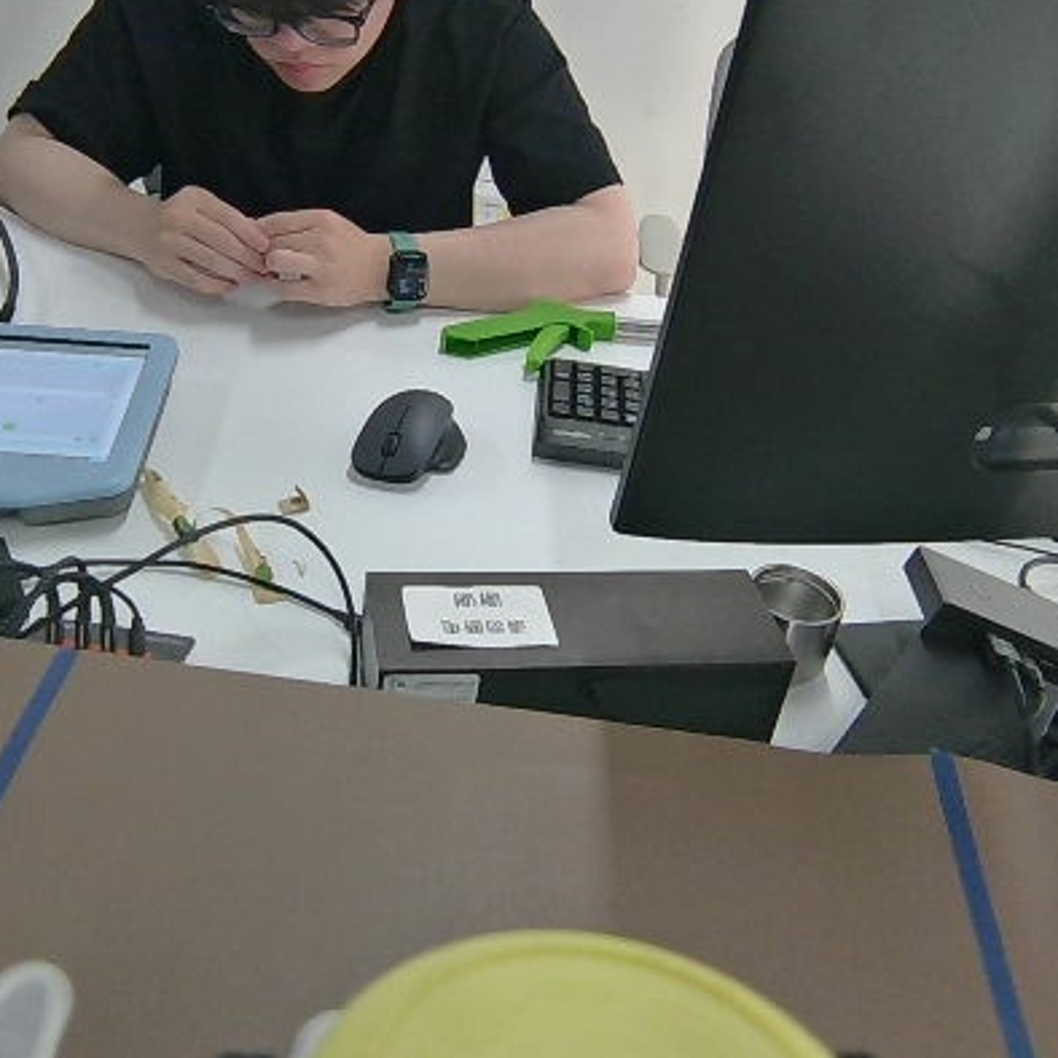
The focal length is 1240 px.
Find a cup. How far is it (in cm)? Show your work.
Position in the image: (798, 597)
Endpoints: (788, 565), (824, 658)
Span in the image = √((824 − 788)² + (658 − 565)²) = 100 px
True span ≈ 6.1 cm
Depth = focal length × true span ÷ span in the image = 1240 × 6.1 ÷ 100 = 75.6 cm
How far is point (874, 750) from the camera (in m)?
0.657
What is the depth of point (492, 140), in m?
1.190
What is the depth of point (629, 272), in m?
1.182
